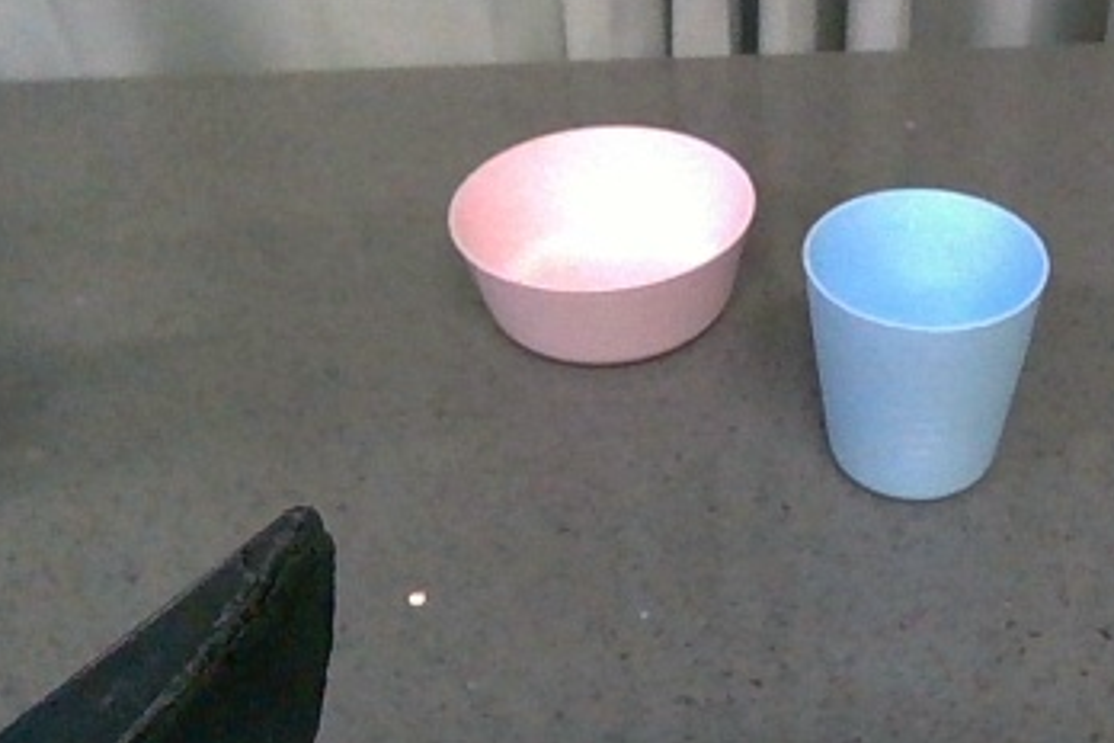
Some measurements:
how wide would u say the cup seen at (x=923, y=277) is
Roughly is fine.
66 millimeters.

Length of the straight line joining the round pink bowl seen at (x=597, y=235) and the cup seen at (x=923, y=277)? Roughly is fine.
171 millimeters.

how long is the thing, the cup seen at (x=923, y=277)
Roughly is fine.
104 millimeters.

